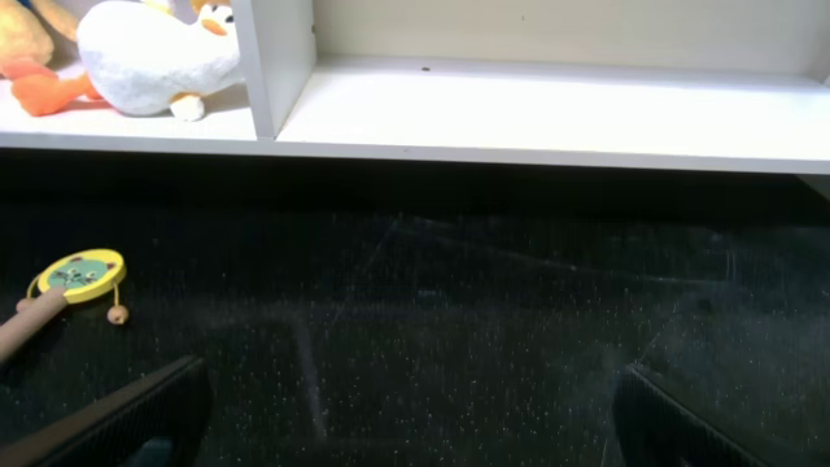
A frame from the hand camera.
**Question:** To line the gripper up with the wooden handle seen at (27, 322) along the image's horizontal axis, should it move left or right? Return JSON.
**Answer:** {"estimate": "left"}

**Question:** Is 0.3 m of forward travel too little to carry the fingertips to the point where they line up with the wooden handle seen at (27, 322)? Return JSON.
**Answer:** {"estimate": false}

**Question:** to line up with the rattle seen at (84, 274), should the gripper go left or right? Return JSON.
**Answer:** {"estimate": "left"}

